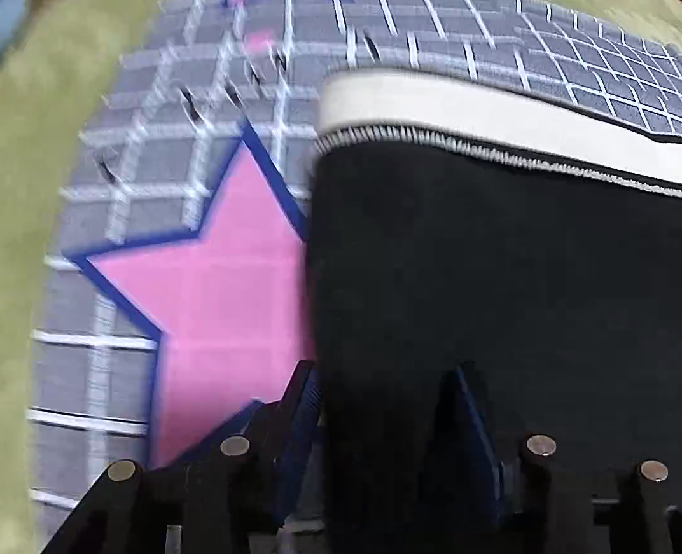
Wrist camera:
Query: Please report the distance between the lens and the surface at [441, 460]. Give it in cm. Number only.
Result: 11.6
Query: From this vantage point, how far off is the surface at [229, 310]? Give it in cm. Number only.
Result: 17.5
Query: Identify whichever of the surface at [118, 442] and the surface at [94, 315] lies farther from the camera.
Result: surface at [94, 315]
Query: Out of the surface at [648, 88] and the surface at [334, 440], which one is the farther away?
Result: surface at [648, 88]
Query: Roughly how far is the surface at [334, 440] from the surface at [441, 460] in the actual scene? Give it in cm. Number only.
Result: 3.6
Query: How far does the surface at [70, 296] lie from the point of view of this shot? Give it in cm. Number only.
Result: 16.9
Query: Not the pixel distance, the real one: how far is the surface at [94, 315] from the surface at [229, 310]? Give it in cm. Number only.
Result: 7.3
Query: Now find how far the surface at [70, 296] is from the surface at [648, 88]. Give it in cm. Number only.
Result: 53.9
